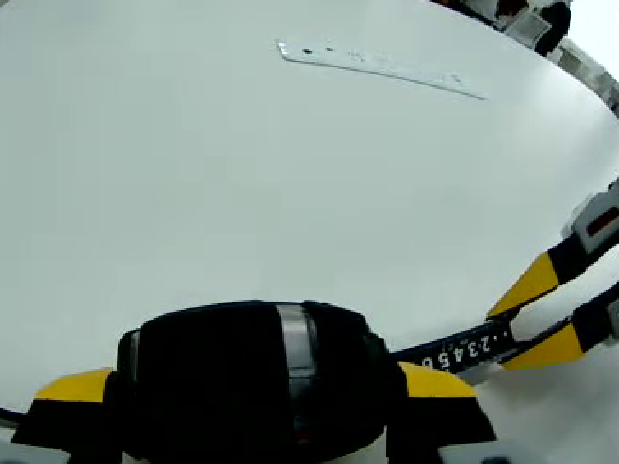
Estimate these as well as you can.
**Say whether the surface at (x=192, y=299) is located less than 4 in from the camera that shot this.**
No.

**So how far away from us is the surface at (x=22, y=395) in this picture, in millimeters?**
I'd estimate 106 mm.

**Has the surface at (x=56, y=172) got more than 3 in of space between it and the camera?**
Yes.

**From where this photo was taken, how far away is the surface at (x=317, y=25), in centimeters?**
Somewhere near 43.9 cm.

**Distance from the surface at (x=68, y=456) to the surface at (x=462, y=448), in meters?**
Somewhere around 0.091 m.

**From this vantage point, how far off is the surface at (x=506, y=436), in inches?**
Roughly 6.4 in from the viewpoint.

